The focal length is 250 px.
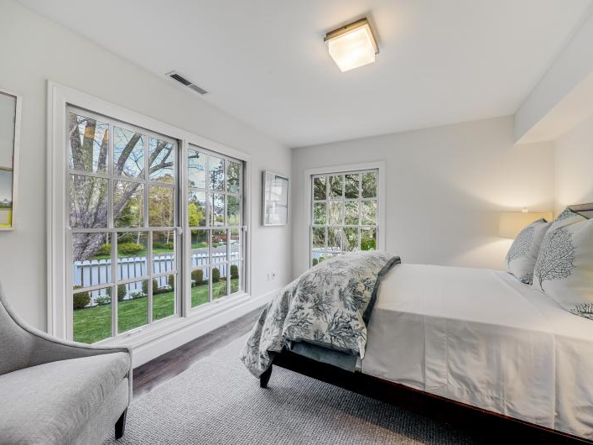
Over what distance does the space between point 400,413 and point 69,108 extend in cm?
301

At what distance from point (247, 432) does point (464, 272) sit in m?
2.06

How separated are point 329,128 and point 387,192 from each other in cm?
121

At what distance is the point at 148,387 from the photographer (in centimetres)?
186

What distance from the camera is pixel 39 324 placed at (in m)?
1.69

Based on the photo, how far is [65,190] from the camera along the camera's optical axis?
1789 mm

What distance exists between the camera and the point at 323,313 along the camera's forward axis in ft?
4.78

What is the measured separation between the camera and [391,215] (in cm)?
345

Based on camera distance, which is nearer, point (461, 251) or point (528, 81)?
point (528, 81)

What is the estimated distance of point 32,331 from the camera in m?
1.35

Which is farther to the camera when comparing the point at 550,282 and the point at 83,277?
the point at 83,277

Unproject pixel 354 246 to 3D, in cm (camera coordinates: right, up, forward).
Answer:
(91, -37, 378)

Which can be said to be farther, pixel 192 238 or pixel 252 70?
pixel 192 238

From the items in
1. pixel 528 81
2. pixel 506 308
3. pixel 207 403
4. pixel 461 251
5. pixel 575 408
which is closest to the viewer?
pixel 575 408

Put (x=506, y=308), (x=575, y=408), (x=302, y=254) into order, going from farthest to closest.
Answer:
1. (x=302, y=254)
2. (x=506, y=308)
3. (x=575, y=408)

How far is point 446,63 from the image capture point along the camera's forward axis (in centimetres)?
191

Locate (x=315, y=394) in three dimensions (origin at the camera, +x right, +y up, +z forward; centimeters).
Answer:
(14, -120, 174)

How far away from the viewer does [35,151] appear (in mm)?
1659

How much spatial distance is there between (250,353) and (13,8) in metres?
2.55

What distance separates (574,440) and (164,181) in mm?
3123

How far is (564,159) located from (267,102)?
312 centimetres

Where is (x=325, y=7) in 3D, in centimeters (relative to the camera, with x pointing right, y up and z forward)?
(18, 128, 146)

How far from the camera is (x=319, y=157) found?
4001 millimetres
